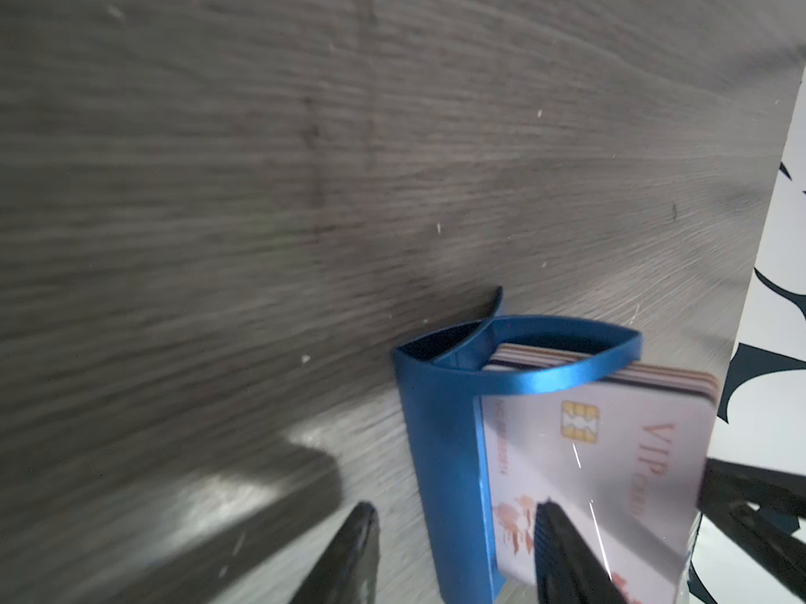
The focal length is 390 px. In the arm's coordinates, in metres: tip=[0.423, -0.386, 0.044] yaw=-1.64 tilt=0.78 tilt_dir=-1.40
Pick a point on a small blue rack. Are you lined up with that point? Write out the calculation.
Small blue rack: pixel (443, 484)
Where the gripper would land if it went straight down: (386, 482)
Offset right in the image: about 0.011 m
Offset up in the image: about 0.001 m
Image right, in the arm's axes = (cos(yaw), sin(yaw)) = (cos(-1.64), sin(-1.64)) = (-0.069, -0.998)
Image up, in the arm's axes = (-sin(yaw), cos(yaw)) = (0.998, -0.069)
Move = offset right * image right + offset up * image up = 0.011 * (-0.069, -0.998) + 0.001 * (0.998, -0.069) = (0.000, -0.011) m
Goal = tip + move = (0.423, -0.386) + (0.000, -0.011) = (0.423, -0.397) m
Distance to move = sqrt(0.000^2 + (-0.011)^2) = 0.011 m
Lined up (within 0.02 m)? 0.011 < 0.02, so yes
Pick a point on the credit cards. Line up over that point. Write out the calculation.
Credit cards: pixel (599, 456)
Where the gripper would land if it went straight down: (386, 482)
Offset right in the image: about 0.033 m
Offset up in the image: about 0.015 m
Image right, in the arm's axes = (cos(yaw), sin(yaw)) = (cos(-1.64), sin(-1.64)) = (-0.069, -0.998)
Image up, in the arm's axes = (-sin(yaw), cos(yaw)) = (0.998, -0.069)
Move = offset right * image right + offset up * image up = 0.033 * (-0.069, -0.998) + 0.015 * (0.998, -0.069) = (0.013, -0.034) m
Goal = tip + move = (0.423, -0.386) + (0.013, -0.034) = (0.436, -0.420) m
Distance to move = sqrt(0.013^2 + (-0.034)^2) = 0.036 m
Lined up before the move (within 0.02 m)? 0.036 >= 0.02, so no
